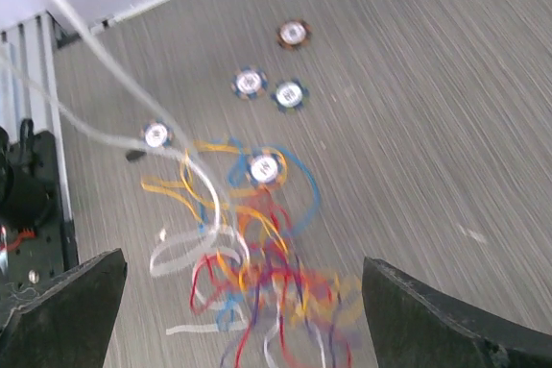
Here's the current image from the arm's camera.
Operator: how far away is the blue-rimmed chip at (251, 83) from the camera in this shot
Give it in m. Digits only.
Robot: 0.466
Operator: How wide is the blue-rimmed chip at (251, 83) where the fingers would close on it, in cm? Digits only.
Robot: 4.1
